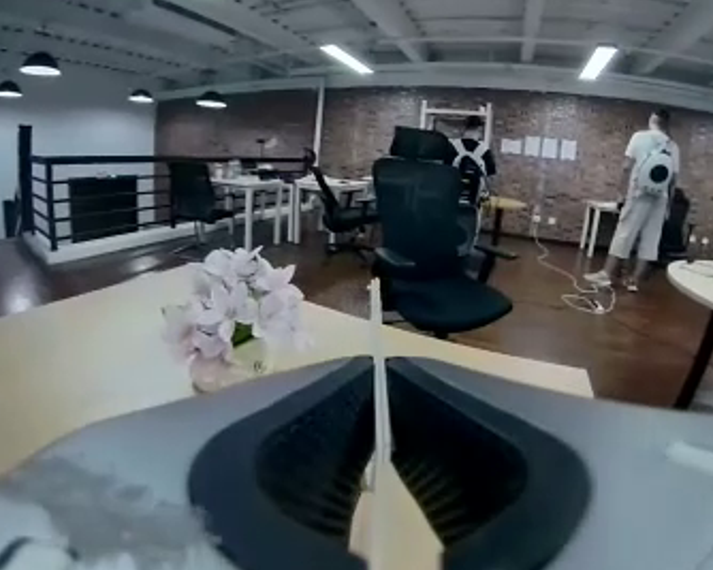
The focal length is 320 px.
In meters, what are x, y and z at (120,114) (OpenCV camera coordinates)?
(-3.939, -2.537, 4.098)

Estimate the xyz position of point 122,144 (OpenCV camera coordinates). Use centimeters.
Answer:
(-392.3, -209.0, 432.1)

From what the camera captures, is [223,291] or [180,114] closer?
[223,291]

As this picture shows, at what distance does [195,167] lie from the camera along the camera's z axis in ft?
8.44

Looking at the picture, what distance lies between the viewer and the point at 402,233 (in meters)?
1.48

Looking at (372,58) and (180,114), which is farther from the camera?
(180,114)

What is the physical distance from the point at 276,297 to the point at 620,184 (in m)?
5.26

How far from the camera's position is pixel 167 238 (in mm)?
3403

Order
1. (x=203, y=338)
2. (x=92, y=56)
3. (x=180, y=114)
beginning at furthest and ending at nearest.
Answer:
1. (x=180, y=114)
2. (x=92, y=56)
3. (x=203, y=338)

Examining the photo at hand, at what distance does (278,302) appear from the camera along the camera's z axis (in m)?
0.41

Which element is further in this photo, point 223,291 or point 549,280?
point 549,280

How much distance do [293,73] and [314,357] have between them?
5484 mm

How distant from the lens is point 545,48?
121.14 inches

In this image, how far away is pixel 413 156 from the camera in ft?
4.79

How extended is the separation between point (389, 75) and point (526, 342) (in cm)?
424.8

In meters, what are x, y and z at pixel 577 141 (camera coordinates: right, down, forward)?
(3.195, -1.873, 3.728)

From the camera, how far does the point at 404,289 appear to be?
4.709 ft

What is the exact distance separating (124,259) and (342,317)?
2971 mm

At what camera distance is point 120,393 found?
411mm

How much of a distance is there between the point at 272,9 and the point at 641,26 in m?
4.37

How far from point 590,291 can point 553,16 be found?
292.1 centimetres

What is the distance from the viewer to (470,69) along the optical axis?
12.385 ft

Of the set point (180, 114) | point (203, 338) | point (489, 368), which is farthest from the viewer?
point (180, 114)
